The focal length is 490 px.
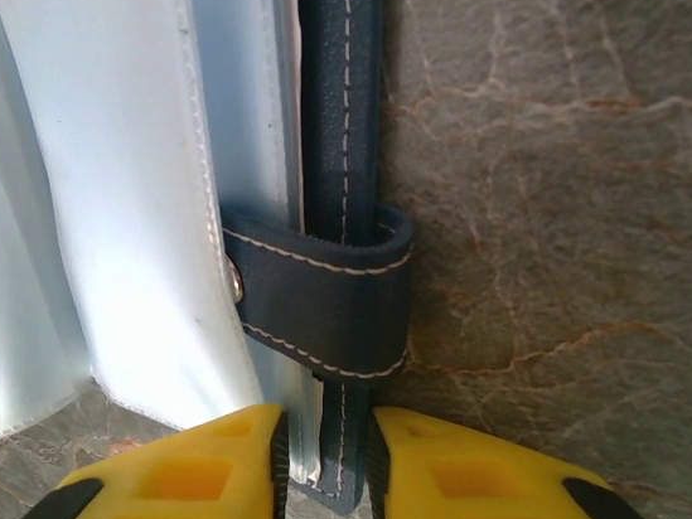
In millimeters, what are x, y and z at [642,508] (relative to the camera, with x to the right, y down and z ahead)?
(43, 36, 73)

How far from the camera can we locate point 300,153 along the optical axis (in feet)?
0.231

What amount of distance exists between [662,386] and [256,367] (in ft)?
0.196

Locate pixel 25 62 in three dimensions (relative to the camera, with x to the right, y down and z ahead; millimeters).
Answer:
(-56, -34, 82)

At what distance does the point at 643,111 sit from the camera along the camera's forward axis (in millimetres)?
54

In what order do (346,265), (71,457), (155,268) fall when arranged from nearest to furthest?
1. (346,265)
2. (155,268)
3. (71,457)

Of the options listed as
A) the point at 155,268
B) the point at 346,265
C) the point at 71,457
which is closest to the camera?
the point at 346,265

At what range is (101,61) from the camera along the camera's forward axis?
0.236 feet

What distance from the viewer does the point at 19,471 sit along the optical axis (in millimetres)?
203

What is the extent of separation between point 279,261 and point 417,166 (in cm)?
2.3

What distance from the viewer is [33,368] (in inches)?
4.37

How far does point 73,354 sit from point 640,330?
11.6cm

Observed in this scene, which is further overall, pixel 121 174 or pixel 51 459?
pixel 51 459

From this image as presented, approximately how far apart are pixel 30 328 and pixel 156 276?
46 mm

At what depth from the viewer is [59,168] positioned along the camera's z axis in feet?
0.287

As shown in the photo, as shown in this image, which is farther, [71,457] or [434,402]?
[71,457]

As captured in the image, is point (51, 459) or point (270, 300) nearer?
point (270, 300)

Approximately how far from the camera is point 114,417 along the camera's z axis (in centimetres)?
14.3

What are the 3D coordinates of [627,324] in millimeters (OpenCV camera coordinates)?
(36, 8, 64)

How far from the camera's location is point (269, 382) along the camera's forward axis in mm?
87

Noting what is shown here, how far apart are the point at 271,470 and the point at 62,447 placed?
5.29 inches

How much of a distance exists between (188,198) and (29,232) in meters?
0.052

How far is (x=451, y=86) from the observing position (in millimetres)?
63
